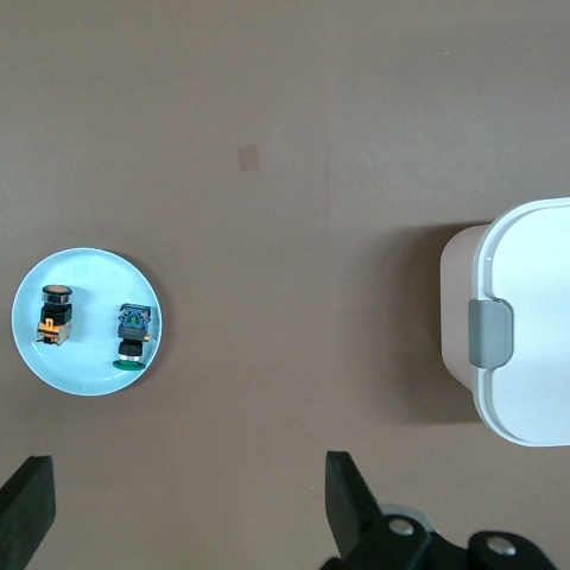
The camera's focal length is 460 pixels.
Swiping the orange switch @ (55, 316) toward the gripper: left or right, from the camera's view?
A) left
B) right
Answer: B
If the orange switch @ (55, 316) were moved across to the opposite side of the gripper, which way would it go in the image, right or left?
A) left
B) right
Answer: B
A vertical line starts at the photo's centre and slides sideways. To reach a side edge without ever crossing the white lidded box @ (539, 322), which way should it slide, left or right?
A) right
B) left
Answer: B
